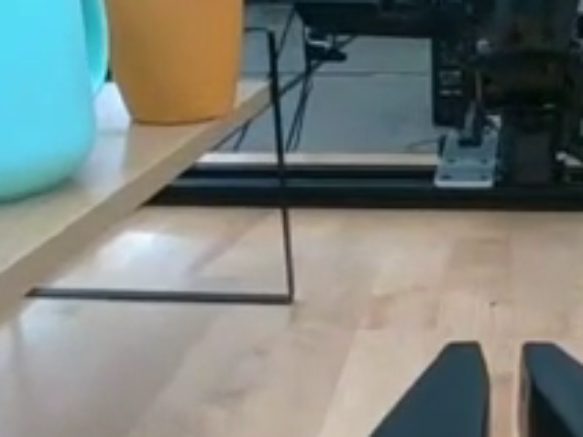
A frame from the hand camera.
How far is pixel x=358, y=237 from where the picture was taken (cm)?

The camera is 70.2 centimetres from pixel x=358, y=237.

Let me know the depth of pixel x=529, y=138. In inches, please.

28.9 inches, roughly.

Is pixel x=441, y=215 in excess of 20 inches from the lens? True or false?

True.

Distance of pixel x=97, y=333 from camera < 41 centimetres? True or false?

False.

